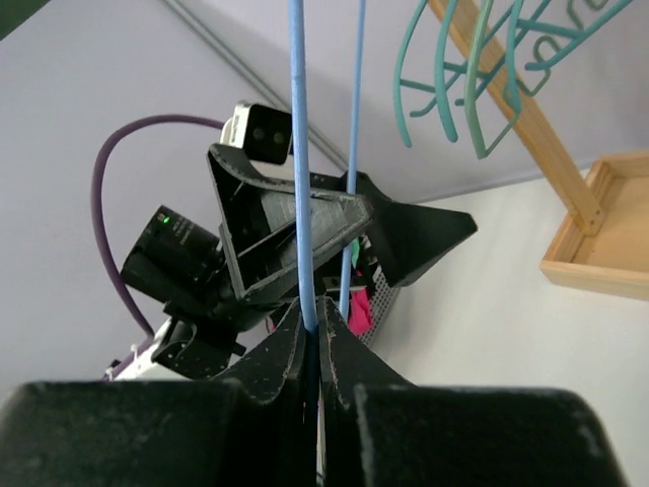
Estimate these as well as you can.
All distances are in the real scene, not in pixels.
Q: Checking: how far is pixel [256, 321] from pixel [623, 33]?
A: Roughly 660 mm.
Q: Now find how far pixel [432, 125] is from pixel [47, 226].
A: Roughly 827 mm.
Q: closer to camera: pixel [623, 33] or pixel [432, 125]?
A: Pixel [623, 33].
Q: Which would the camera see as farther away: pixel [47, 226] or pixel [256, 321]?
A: Pixel [47, 226].
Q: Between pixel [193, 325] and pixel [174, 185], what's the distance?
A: Roughly 644 mm.
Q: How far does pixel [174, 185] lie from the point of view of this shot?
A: Roughly 897 mm.
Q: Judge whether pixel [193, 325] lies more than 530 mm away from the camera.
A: No.
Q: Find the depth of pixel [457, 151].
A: Roughly 910 mm.
